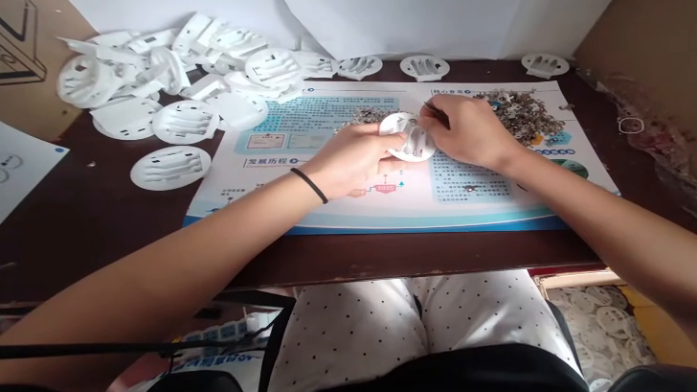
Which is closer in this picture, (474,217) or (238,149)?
(474,217)

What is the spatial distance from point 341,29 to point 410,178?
0.890ft

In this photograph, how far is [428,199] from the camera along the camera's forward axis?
0.293m

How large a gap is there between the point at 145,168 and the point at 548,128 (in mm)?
443

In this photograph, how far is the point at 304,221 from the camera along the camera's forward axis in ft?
0.945

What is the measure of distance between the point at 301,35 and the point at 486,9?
24.5 cm

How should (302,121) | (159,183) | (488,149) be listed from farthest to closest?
(302,121) → (159,183) → (488,149)

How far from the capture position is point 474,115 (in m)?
0.249

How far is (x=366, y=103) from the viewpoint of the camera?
15.25 inches

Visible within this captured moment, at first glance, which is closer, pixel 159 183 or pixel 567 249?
pixel 567 249

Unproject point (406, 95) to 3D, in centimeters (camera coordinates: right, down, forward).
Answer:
(7.7, -17.5, 38.8)

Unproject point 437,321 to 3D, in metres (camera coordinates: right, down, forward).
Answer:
(0.129, 0.237, 0.431)

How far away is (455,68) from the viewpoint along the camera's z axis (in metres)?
0.415

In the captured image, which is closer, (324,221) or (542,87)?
(324,221)

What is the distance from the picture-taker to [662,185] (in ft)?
0.883

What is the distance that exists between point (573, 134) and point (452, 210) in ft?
0.687

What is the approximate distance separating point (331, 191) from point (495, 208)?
15.4 centimetres

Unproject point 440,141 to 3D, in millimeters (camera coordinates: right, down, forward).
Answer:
(87, -69, 276)

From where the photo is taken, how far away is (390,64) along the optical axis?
431 mm

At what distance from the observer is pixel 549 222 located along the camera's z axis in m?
0.254

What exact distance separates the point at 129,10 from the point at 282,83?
516mm

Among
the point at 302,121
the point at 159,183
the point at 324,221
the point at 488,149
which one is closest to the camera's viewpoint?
the point at 488,149

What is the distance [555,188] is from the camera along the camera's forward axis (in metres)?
0.224
